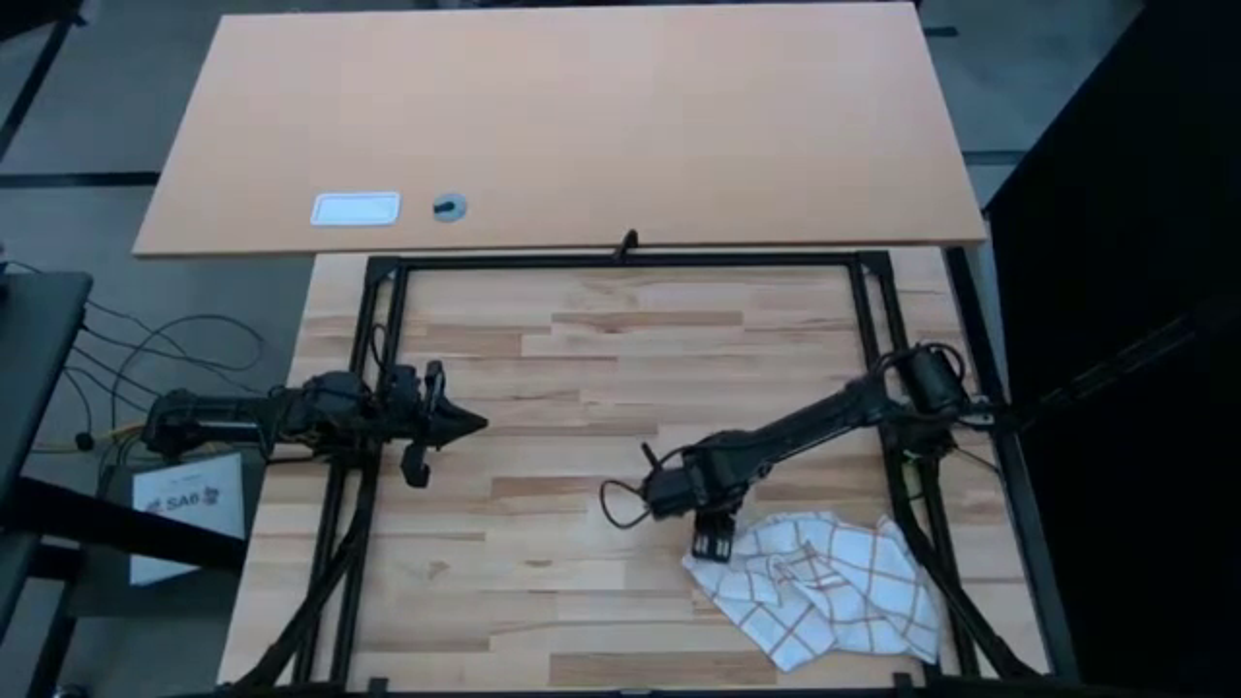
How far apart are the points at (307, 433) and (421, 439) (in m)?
0.15
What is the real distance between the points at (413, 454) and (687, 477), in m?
0.36
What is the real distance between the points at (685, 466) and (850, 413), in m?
0.22
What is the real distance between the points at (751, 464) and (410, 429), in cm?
46.0
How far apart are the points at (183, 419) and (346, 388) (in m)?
0.27
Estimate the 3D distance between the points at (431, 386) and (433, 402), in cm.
2.4
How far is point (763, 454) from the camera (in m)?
0.72
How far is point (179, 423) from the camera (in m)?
0.86
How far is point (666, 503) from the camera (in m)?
0.79
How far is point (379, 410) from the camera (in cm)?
85.4
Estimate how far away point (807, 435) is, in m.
0.69
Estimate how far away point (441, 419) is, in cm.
86.1
